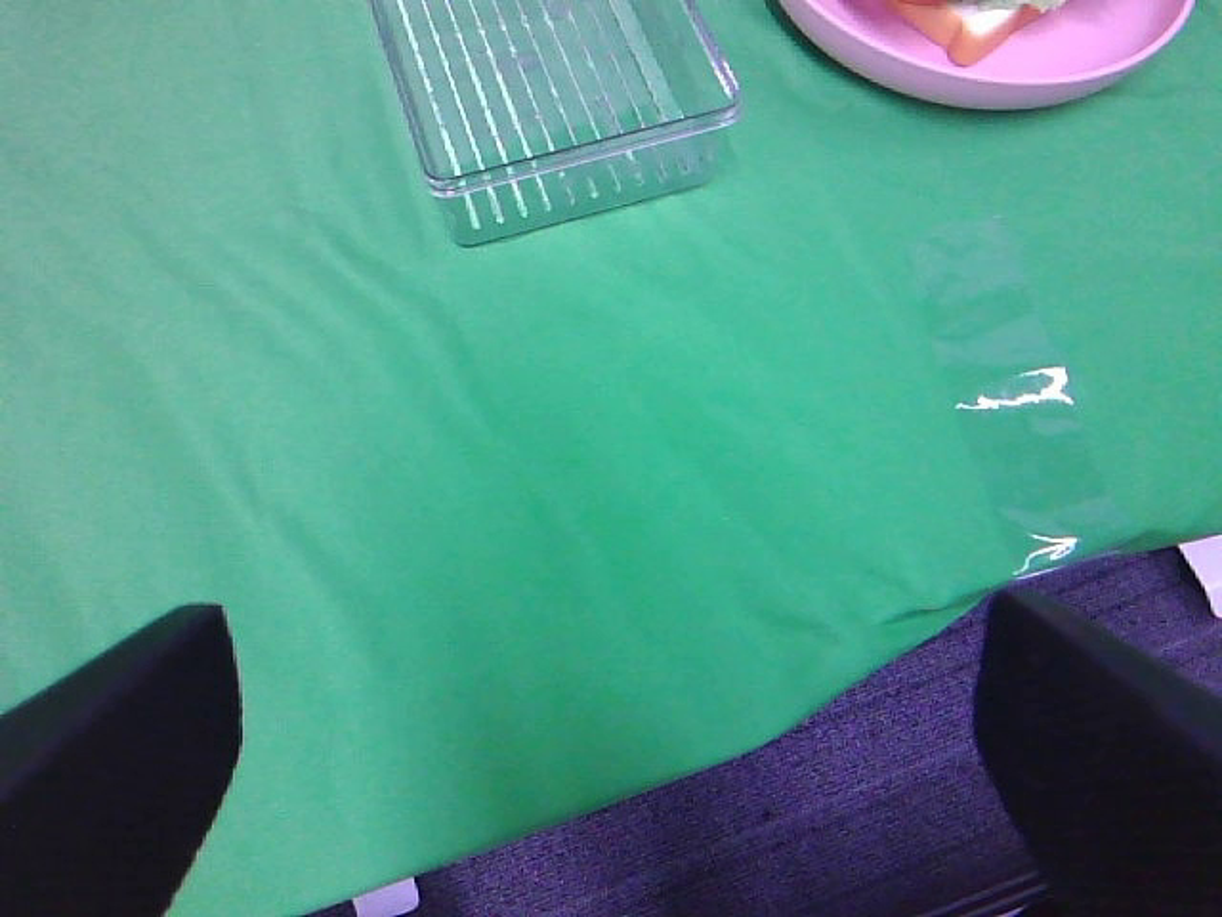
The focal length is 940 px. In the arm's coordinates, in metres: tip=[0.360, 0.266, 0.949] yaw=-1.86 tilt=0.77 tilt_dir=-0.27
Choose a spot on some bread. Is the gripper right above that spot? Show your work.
Bread: at (969, 29)
Going straight down, the gripper lands at: (601, 766)
Gap right in the image ≈ 0.168 m
Gap up in the image ≈ 0.320 m
Image right, in the arm's axes = (cos(yaw), sin(yaw)) = (cos(-1.86), sin(-1.86)) = (-0.285, -0.958)
Image up, in the arm's axes = (-sin(yaw), cos(yaw)) = (0.958, -0.285)
Move = gap right · image right + gap up · image up = 0.168 · (-0.285, -0.958) + 0.320 · (0.958, -0.285) = (0.259, -0.252) m
Goal = tip + move = (0.360, 0.266) + (0.259, -0.252) = (0.619, 0.014) m
Distance to move = √(0.259² + (-0.252)²) = 0.361 m
Lined up (within 0.02 m)? 0.361 ≥ 0.02, so no
